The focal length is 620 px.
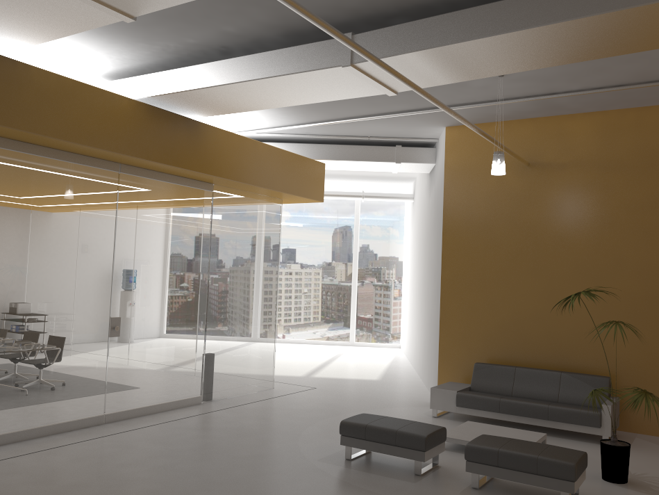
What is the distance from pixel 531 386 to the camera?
28.5 ft

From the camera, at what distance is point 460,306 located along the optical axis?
9.79m

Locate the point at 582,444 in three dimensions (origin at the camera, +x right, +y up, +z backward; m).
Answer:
(3.14, -2.44, -7.63)

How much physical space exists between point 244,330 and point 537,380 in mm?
4524

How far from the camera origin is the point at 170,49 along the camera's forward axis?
715cm

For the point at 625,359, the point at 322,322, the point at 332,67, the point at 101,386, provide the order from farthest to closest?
the point at 322,322 → the point at 625,359 → the point at 101,386 → the point at 332,67

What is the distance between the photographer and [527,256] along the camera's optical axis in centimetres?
928

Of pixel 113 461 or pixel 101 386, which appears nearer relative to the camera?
pixel 113 461

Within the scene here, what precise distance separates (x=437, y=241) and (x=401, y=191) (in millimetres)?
7140

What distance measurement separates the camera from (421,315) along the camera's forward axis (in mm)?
12760

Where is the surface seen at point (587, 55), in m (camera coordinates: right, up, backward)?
(2.37, 1.76, -5.63)

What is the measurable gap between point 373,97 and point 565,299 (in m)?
3.87

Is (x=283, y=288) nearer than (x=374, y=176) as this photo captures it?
No

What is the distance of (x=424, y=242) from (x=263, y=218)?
3.83 metres

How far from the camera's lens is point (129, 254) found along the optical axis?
804 cm

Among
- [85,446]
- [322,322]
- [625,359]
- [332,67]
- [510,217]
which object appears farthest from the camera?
[322,322]

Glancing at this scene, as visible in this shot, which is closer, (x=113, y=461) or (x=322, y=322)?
(x=113, y=461)

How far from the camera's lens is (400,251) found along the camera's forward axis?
59.4 feet

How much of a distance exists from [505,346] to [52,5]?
24.4 ft

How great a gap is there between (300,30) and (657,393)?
6579 mm

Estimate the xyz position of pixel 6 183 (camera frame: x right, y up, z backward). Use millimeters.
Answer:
(-3477, 692, -6662)

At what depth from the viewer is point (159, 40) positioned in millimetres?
6908

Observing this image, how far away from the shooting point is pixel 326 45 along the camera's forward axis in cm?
617
